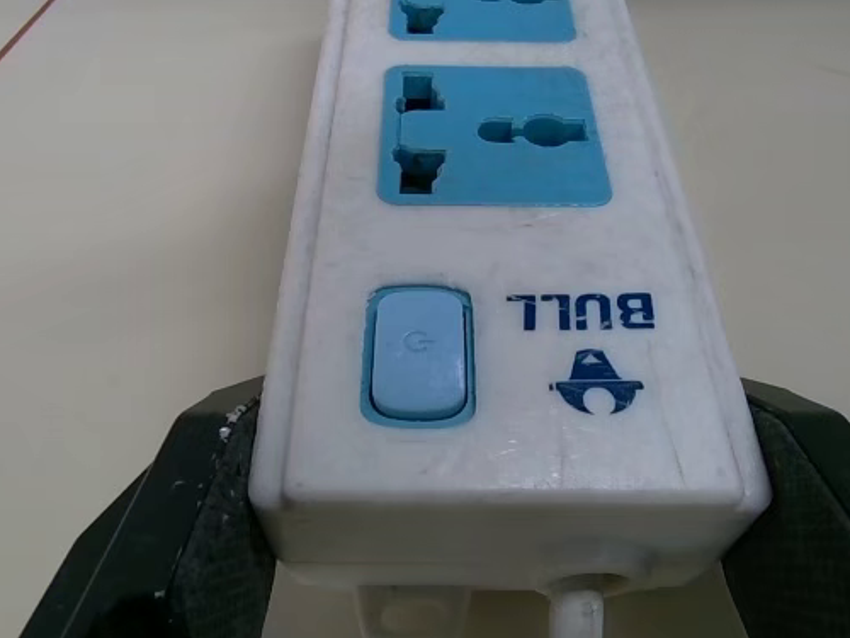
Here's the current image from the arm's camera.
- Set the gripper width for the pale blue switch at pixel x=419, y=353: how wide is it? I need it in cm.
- about 1.1 centimetres
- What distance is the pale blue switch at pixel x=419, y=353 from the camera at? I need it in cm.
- about 7.8 centimetres
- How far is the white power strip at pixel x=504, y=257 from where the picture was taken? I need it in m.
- about 0.086 metres
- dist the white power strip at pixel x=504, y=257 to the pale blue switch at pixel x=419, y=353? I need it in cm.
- about 1.8 centimetres
